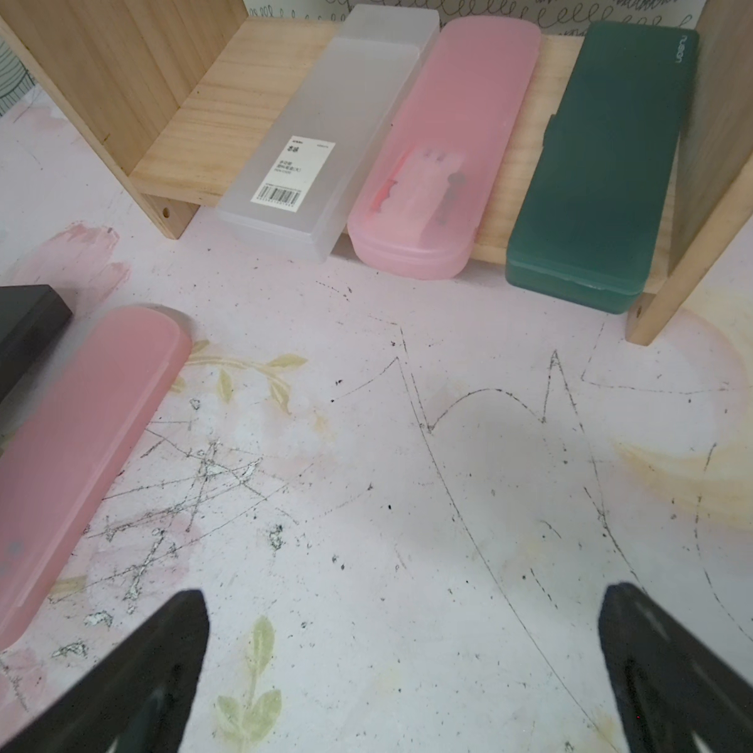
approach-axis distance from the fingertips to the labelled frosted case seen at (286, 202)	19.9 centimeters.
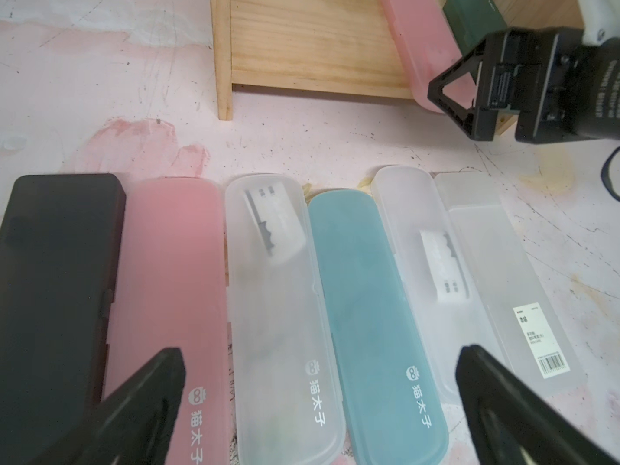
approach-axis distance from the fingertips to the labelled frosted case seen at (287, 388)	6.6 centimeters.
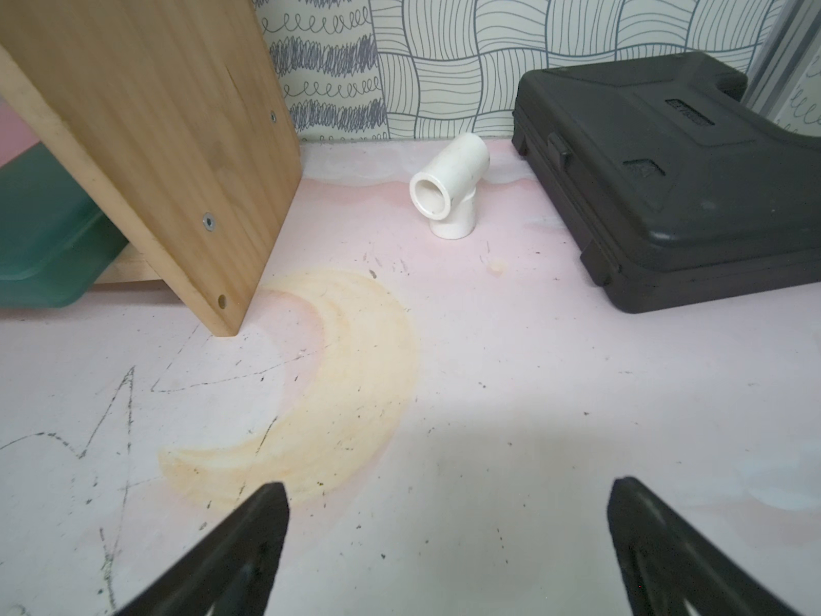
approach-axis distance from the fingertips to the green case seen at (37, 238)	7.5 centimeters.
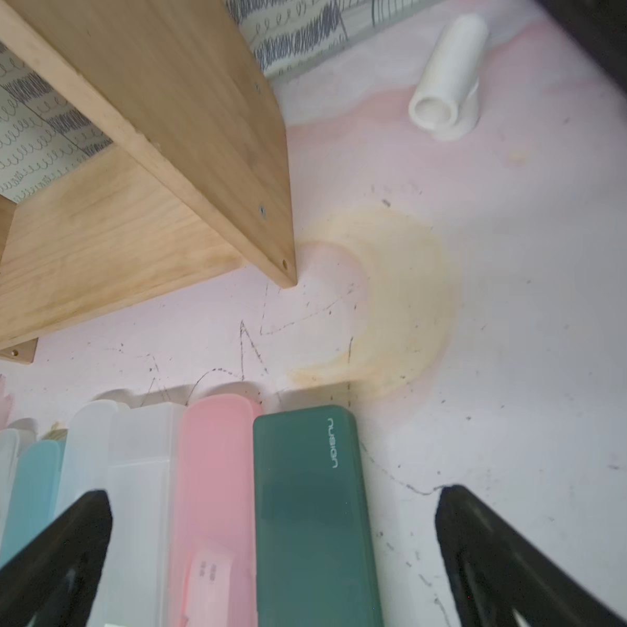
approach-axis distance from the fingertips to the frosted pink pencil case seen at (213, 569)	8.4 centimeters.
